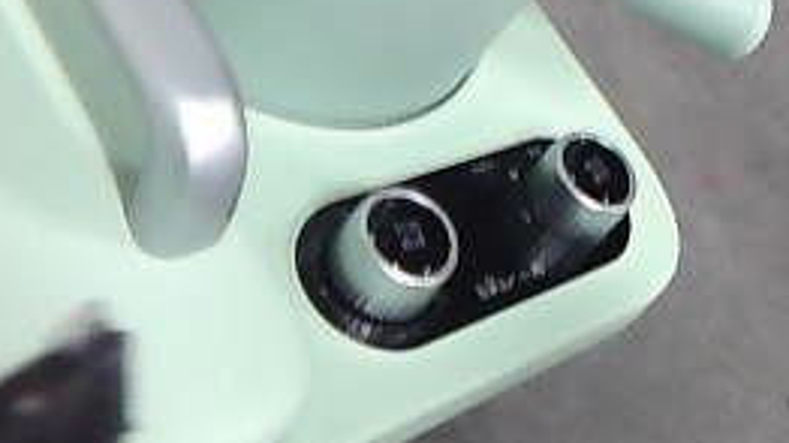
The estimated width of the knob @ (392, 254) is 3.7 cm.
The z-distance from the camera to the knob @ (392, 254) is 38.2 cm.
